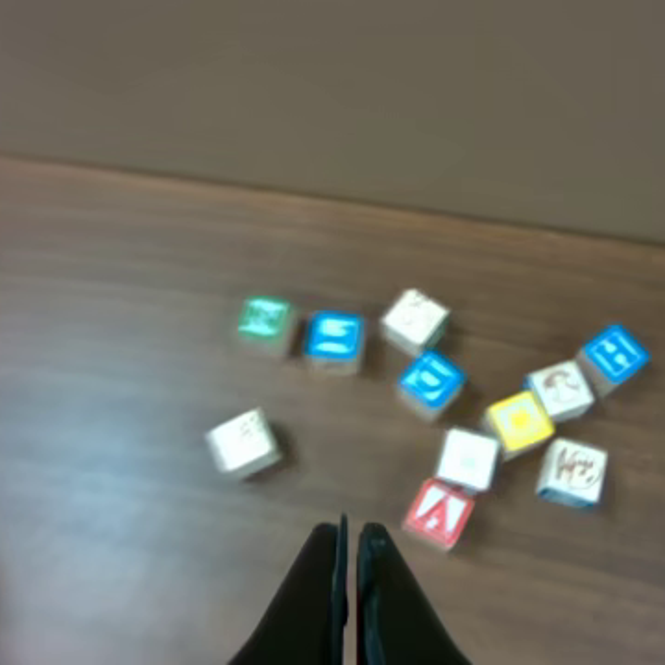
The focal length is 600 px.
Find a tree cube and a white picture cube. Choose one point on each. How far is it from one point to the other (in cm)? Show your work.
Tree cube: pixel (575, 462), depth ≈ 35.0 cm
White picture cube: pixel (412, 322), depth ≈ 39.6 cm
Difference across the image ≈ 12.3 cm
Depth difference = 39.6 − 35.0 = 4.6 cm
Straight-line distance = √(difference across the image² + depth difference²) = √(12.3² + 4.6²) = 13.1 cm
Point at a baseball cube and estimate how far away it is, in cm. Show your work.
Pixel: (612, 357)
Edge pixels: (588, 378), (635, 339)
Size in the image = √((635 − 588)² + (378 − 339)²) = 61 px
Real size ≈ 3.8 cm
Depth = focal length × real size / size in the image = 600 × 3.8 / 61 = 37.4 cm
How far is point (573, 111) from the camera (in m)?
0.35
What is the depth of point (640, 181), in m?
0.39
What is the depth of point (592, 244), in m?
0.45
